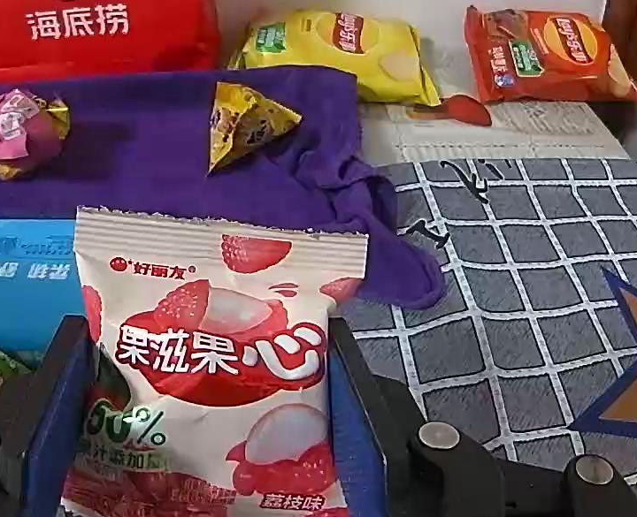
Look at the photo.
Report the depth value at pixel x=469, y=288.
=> About 316 mm.
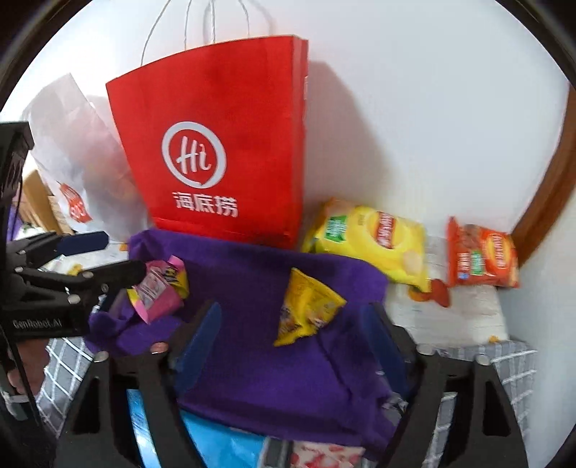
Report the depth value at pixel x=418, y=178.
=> About 292 mm.
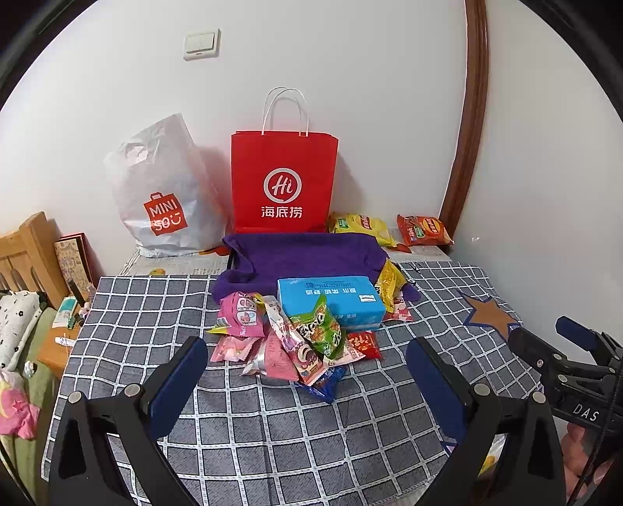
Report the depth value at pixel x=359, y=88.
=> About 475 mm.
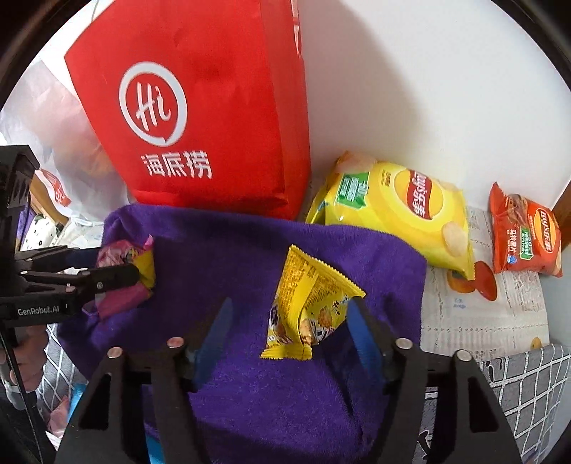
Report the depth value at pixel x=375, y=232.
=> About 177 mm.
